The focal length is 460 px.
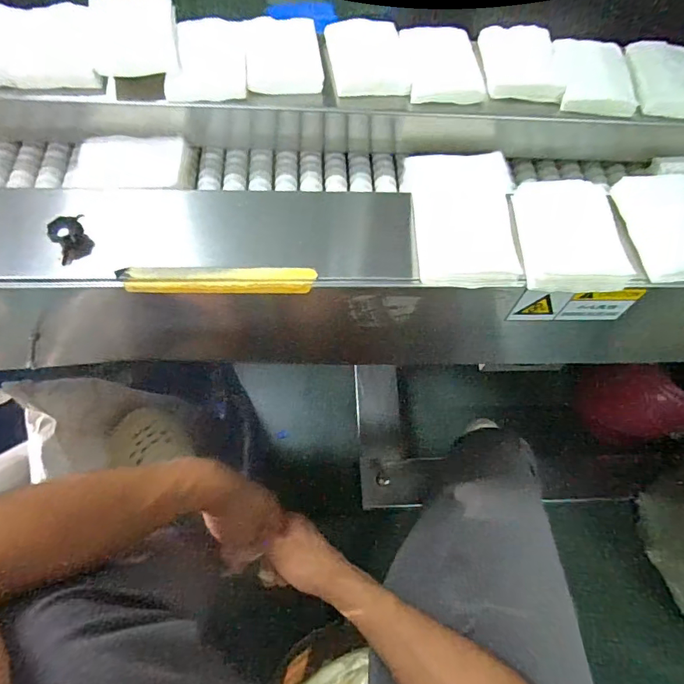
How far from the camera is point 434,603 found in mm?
501

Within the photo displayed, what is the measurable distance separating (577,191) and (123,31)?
0.444m

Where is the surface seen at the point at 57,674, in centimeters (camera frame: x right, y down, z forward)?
(-14.7, 17.3, 23.9)

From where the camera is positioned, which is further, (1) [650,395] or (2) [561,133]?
(1) [650,395]

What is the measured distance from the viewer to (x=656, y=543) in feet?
3.230

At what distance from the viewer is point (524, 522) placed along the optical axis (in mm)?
520

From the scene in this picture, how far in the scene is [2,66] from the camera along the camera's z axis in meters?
0.432

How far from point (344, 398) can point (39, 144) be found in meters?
0.824

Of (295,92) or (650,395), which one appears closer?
(295,92)

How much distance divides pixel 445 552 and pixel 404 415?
2.131ft

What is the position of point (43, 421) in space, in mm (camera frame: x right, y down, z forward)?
(-378, 101, 586)

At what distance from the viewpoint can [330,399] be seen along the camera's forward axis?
1.184 meters

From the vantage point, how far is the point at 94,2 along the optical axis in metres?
0.442

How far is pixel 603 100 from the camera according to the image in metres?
0.450

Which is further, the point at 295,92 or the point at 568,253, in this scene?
the point at 295,92

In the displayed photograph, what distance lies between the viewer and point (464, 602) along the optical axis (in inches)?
19.43

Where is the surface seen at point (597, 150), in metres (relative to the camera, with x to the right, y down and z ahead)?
(0.293, -0.219, 0.528)

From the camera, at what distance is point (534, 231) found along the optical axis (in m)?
0.383

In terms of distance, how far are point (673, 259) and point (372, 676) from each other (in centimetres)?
47.2

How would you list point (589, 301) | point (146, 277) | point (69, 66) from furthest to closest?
point (69, 66) > point (589, 301) > point (146, 277)

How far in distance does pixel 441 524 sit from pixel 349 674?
214 millimetres

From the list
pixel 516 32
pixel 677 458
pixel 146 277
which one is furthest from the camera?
pixel 677 458

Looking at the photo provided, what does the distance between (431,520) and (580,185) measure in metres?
0.394
